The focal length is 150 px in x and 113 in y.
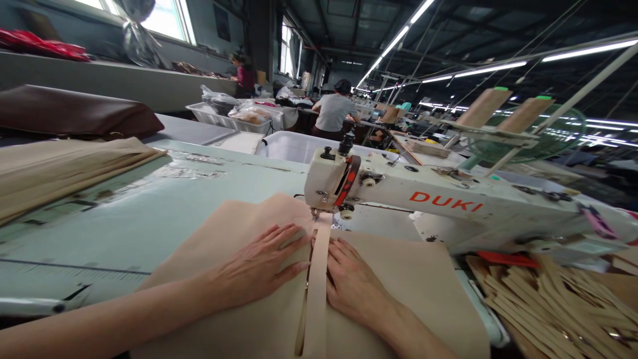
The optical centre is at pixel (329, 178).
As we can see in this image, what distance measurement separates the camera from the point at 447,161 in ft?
4.363

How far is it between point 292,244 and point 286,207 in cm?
12.0

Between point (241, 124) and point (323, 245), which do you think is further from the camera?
point (241, 124)

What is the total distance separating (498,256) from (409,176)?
0.287 m

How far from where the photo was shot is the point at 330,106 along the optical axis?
1.577m

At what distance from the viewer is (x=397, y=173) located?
0.704ft

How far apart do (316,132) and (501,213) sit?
1.823 meters

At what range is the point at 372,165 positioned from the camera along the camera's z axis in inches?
8.35

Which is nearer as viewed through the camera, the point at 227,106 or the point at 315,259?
the point at 315,259

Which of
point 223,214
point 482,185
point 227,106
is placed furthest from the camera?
point 227,106

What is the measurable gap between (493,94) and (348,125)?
6.606 feet

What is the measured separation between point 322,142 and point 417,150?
776 millimetres

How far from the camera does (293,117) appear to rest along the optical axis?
179.9 centimetres

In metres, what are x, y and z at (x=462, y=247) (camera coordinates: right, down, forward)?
(0.267, 0.185, 0.310)

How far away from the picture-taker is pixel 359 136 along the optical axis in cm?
231.6

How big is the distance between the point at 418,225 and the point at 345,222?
0.196m

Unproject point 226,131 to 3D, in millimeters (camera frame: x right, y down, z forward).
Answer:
(-533, -323, 790)

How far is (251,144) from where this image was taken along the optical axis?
2.351 feet

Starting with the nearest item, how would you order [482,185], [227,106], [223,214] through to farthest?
[482,185] < [223,214] < [227,106]

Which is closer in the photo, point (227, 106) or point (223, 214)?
point (223, 214)

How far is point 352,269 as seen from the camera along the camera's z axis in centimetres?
23.0

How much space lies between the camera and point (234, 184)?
40.0cm

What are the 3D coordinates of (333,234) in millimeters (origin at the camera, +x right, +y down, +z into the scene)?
(7, 159, 326)
